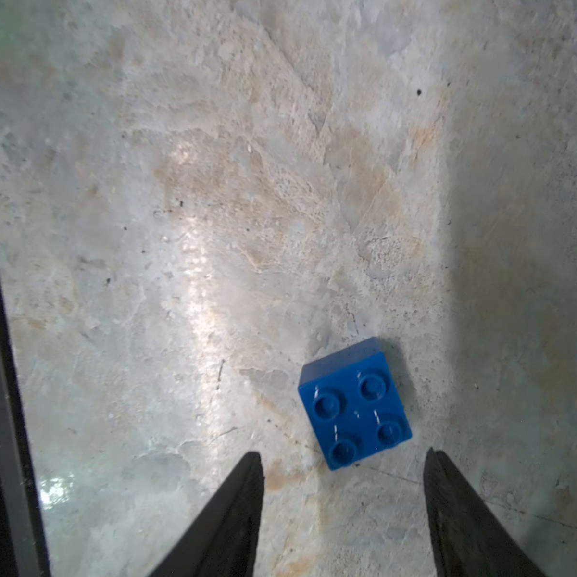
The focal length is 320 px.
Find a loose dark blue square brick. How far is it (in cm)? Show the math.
Pixel: (354, 404)
Endpoints: (310, 422), (395, 387)
Span in pixels = sqrt((395 - 310)^2 + (422 - 387)^2) = 92 px
Physical span: about 3.1 cm
Depth = focal length * physical span / span in pixels = 320 * 3.1 / 92 = 10.8 cm
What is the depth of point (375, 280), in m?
0.126
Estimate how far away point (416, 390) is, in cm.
13.2
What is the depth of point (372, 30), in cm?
11.7
